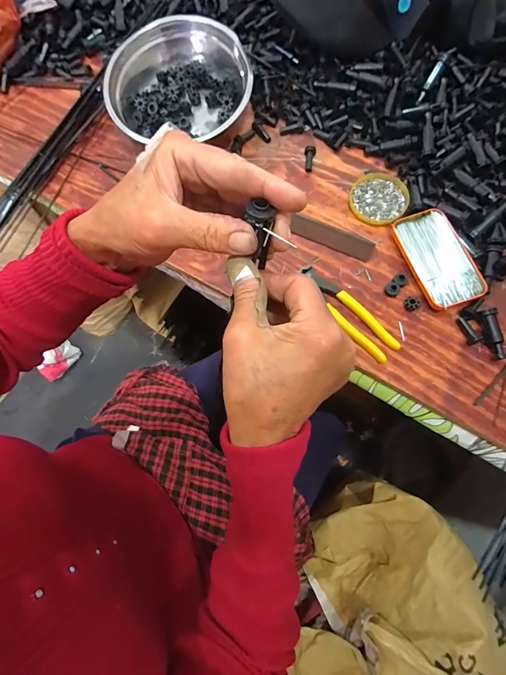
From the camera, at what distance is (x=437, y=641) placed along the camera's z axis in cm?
49.3

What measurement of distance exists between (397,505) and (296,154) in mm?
610

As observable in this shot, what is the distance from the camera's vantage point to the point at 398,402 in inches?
18.00

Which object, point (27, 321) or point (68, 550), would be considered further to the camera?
point (27, 321)

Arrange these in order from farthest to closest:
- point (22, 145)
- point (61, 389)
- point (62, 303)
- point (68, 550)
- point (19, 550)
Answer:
point (61, 389)
point (22, 145)
point (62, 303)
point (68, 550)
point (19, 550)

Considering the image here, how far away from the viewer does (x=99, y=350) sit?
1298 mm

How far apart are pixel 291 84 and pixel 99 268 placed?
546mm

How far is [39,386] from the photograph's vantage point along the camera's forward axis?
121.9 centimetres

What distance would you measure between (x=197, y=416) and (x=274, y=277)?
36.6 centimetres

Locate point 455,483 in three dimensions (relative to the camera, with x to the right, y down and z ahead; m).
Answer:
(0.569, 0.415, 0.932)

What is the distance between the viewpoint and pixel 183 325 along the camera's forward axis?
4.176ft

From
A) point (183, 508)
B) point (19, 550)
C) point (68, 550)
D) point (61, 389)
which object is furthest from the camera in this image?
point (61, 389)

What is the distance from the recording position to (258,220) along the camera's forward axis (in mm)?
214

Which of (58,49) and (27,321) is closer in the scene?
(27,321)

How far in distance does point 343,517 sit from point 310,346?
577 mm

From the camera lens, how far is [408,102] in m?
0.554

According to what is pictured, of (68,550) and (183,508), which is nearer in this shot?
(68,550)

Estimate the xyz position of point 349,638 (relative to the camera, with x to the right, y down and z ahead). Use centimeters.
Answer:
(16.7, 52.0, 55.1)

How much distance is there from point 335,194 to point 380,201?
68 mm

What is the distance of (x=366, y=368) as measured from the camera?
0.451 meters

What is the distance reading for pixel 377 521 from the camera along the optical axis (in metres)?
0.602

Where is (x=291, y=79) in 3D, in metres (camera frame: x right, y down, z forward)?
(0.066, -0.437, 0.620)

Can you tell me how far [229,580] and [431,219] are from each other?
50.9 centimetres
